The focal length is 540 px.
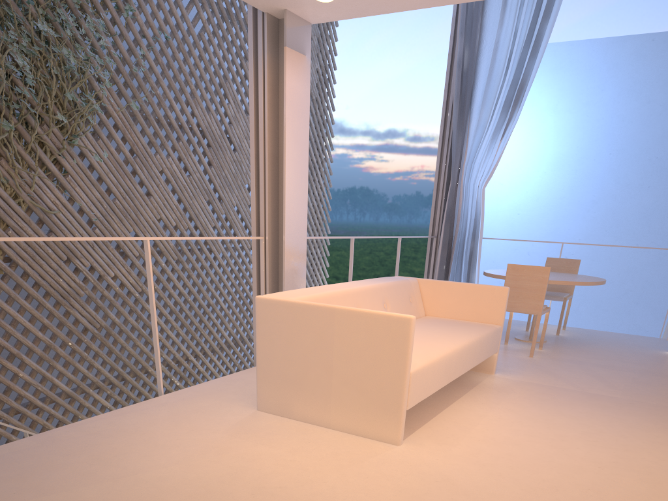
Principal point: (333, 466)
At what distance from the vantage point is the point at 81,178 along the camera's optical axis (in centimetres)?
294

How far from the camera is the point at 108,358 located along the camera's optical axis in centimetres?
337

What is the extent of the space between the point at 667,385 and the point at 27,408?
10.4 ft

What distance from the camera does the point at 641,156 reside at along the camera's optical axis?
773 centimetres

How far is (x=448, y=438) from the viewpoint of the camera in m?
1.55

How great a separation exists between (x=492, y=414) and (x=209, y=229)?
3.10m

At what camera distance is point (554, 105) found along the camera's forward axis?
8046 millimetres

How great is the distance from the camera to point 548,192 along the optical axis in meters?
8.47

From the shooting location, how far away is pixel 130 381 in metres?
3.58

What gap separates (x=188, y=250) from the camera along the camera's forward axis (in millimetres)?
3987

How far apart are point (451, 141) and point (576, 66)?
6485 millimetres

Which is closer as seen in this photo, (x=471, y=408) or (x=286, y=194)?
(x=471, y=408)

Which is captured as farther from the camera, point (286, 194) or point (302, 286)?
point (302, 286)

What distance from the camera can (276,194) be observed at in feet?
6.64

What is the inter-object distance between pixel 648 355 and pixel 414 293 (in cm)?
139

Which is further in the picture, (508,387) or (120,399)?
(120,399)

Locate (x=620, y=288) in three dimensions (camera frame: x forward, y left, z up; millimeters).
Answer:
(8408, -4491, 2783)

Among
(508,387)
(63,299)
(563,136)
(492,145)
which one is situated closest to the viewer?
(508,387)

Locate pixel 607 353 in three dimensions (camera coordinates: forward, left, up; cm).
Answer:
(273, -139, 57)

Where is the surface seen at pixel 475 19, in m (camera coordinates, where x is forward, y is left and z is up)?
(2.95, -0.78, 2.46)

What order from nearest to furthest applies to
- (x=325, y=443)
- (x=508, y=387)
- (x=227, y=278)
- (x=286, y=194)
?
1. (x=325, y=443)
2. (x=286, y=194)
3. (x=508, y=387)
4. (x=227, y=278)

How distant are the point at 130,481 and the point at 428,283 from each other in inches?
61.3

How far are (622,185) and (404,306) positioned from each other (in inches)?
311
